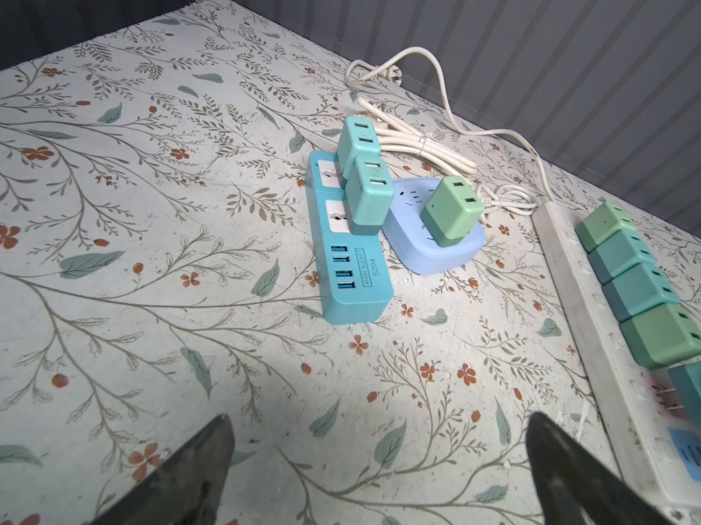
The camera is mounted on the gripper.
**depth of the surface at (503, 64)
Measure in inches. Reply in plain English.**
The distance from the camera to the surface at (503, 64) is 18.5 in.

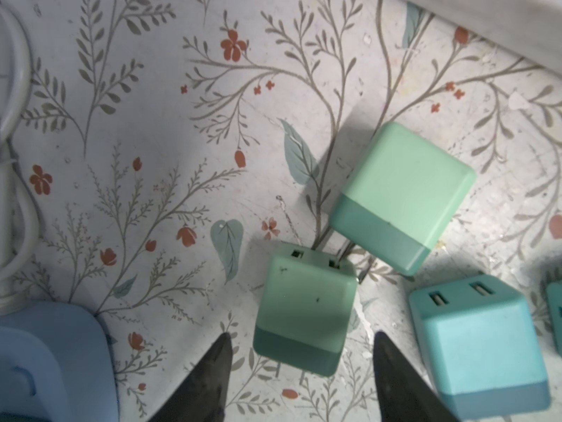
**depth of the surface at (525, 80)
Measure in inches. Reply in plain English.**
The distance from the camera to the surface at (525, 80) is 3.6 in.

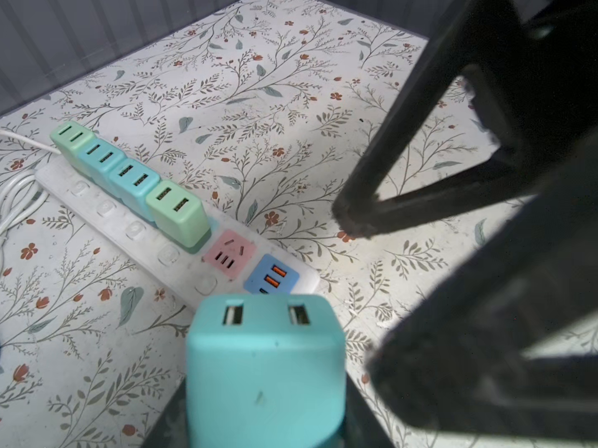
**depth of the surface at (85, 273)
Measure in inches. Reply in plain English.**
The distance from the camera to the surface at (85, 273) is 9.6 in.

